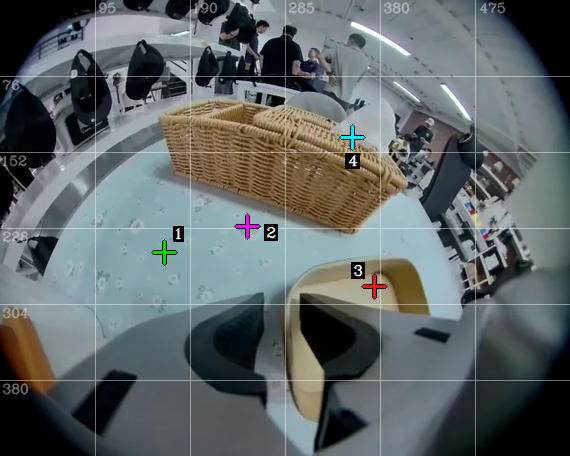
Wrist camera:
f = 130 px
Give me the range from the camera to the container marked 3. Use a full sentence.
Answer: The distance between the lens and the container marked 3 is 0.145 metres.
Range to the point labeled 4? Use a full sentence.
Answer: Along the camera's viewing axis, the point labeled 4 is 0.131 metres out.
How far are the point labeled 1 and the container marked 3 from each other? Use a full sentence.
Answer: The point labeled 1 and the container marked 3 sit about 0.250 metres from each other.
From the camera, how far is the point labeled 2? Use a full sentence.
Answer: The z-distance from the camera to the point labeled 2 is 0.157 metres.
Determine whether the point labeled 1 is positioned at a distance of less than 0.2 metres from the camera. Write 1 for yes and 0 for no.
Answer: 1
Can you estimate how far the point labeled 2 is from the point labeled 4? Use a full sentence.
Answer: Measured in 3D, the distance from the point labeled 4 to the point labeled 2 is 0.164 metres.
